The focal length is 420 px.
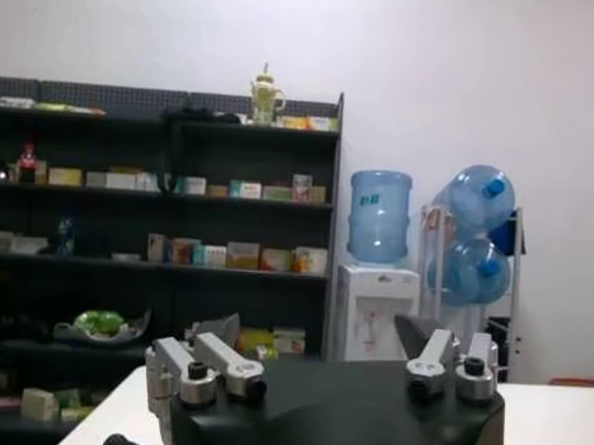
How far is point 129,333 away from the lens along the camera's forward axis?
1.755 meters

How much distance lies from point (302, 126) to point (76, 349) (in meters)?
1.331

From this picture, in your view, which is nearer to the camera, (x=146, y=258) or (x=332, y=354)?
(x=332, y=354)

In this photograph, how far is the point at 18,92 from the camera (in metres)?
2.039

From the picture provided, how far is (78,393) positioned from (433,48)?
7.698 ft

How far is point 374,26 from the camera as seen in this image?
2103mm

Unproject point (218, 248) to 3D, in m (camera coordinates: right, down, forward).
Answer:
(-0.365, 0.121, 1.944)

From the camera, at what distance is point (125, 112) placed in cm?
205.2

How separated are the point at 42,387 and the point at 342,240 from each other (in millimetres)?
1553

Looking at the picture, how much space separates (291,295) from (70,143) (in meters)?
1.302

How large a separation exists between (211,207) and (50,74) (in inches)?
40.80

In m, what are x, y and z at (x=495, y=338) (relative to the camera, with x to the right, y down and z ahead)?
(0.934, 0.547, 1.941)

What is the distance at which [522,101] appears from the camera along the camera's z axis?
2117mm

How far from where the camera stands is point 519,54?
2119mm

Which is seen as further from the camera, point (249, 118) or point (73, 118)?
point (249, 118)

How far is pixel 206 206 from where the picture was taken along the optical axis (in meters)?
2.055

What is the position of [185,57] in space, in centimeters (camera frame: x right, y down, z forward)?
(-55.7, -81.8, 208.0)

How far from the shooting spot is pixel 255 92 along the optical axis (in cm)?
182.8

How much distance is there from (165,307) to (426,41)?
1854 mm

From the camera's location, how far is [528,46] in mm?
2120

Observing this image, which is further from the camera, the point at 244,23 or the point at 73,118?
the point at 244,23
